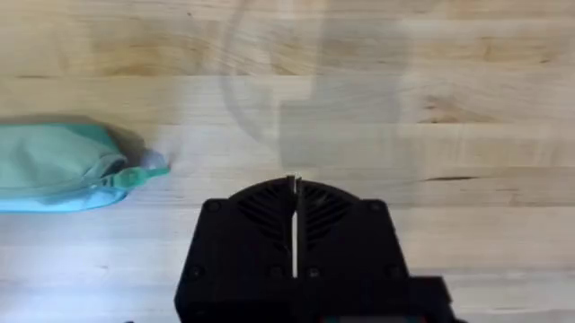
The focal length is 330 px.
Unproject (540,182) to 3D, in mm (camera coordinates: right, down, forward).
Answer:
(256, 27, 338)

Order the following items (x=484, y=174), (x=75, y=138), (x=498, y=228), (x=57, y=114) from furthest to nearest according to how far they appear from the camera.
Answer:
(x=498, y=228), (x=484, y=174), (x=57, y=114), (x=75, y=138)

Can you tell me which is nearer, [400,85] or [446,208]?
[400,85]

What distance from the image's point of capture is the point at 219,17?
0.28 m

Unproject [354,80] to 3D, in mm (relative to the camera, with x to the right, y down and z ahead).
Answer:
(57, -70, 299)

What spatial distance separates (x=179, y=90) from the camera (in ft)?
0.98

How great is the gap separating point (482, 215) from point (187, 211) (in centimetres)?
31.4

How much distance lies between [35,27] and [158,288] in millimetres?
289

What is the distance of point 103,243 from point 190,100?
7.60 inches

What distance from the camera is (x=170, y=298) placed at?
38.5 cm

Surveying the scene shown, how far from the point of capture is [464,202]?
0.34m

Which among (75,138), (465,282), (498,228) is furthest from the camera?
(465,282)

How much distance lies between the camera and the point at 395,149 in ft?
1.06

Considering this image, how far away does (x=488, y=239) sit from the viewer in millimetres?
362

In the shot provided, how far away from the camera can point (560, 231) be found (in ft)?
1.18

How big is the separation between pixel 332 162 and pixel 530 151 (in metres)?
0.20

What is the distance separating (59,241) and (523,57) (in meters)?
0.50

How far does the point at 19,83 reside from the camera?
0.969ft

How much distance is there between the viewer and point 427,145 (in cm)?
32.3

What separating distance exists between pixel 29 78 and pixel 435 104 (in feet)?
1.21

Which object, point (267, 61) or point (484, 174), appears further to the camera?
point (484, 174)

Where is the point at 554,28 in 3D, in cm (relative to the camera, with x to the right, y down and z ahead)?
(22.7, -11.1, 28.4)
